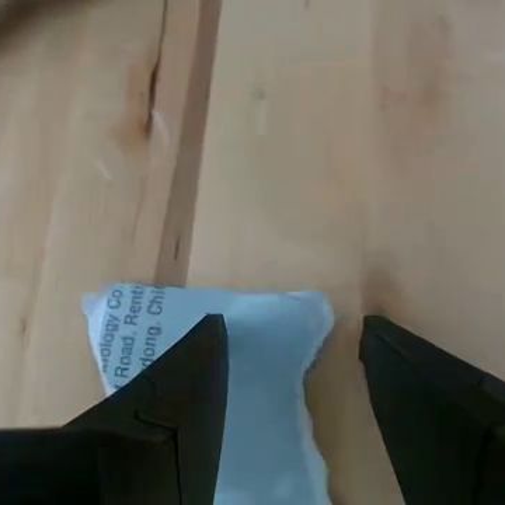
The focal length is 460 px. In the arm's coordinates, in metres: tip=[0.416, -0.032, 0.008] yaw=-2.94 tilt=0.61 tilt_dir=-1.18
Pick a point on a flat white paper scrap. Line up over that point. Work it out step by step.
Flat white paper scrap: pixel (258, 368)
Spot straight below the gripper: (301, 337)
Offset right in the picture ≈ -0.011 m
Offset up in the picture ≈ -0.007 m
Picture right, in the arm's axes = (cos(yaw), sin(yaw)) = (cos(-2.94), sin(-2.94)) = (-0.980, -0.200)
Picture up, in the arm's axes = (-sin(yaw), cos(yaw)) = (0.200, -0.980)
Move = offset right × picture right + offset up × picture up = -0.011 × (-0.980, -0.200) + (-0.007) × (0.200, -0.980) = (0.009, 0.009) m
Target = tip + move = (0.416, -0.032) + (0.009, 0.009) = (0.425, -0.023) m
Length of the move = √(0.009² + 0.009²) = 0.013 m
Lined up already (within 0.02 m)? 0.013 < 0.02, so yes
